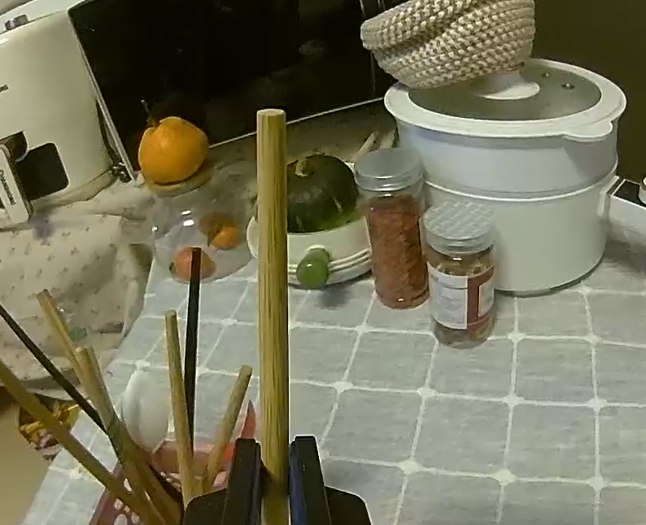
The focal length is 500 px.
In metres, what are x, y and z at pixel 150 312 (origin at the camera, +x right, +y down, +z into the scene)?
(-0.201, 0.057, 0.561)

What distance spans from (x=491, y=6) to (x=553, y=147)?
0.13 meters

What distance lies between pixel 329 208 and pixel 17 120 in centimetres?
45.5

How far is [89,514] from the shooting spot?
1.146 feet

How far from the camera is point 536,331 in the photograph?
42.5 centimetres

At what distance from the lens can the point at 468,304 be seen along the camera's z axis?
399 mm

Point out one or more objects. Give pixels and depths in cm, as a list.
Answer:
- green squash [320,193]: 51.7 cm
- woven basket [454,22]: 37.7 cm
- grey checked table [519,445]: 33.9 cm
- orange [173,150]: 51.0 cm

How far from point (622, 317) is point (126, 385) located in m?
0.49

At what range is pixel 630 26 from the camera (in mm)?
475

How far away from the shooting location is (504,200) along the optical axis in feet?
1.30

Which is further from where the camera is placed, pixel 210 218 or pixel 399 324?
pixel 210 218

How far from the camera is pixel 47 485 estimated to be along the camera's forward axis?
1.245ft

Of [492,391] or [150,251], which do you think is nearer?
[492,391]

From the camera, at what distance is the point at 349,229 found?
49.1cm

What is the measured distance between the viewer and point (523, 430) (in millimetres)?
348

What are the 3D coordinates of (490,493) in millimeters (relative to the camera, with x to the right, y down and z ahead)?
(122, 159, 313)

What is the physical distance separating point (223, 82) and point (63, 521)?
1.689 ft

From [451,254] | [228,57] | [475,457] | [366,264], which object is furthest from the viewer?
[228,57]
